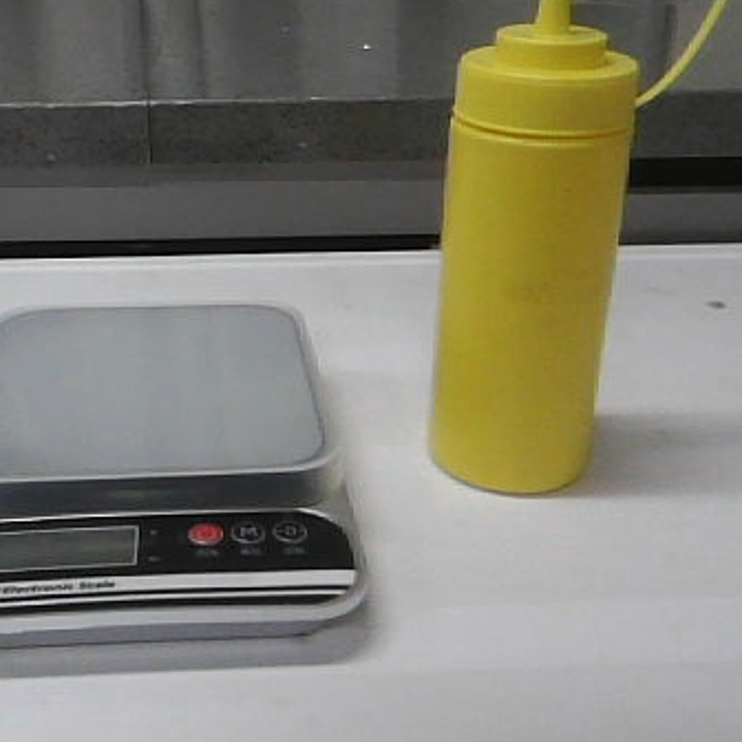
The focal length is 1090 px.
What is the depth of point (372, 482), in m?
0.433
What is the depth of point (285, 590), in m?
0.346
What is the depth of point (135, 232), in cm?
67.7
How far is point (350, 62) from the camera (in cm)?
127.8
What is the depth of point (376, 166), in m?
0.659
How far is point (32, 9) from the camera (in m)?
1.260
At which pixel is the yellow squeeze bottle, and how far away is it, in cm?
(544, 120), 36.8 cm
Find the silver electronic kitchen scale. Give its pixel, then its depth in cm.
(144, 506), 37.8 cm
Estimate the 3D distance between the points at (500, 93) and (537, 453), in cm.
13.7
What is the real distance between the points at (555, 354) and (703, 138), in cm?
31.1
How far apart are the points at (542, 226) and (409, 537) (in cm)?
12.2
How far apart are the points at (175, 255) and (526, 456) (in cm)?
30.1
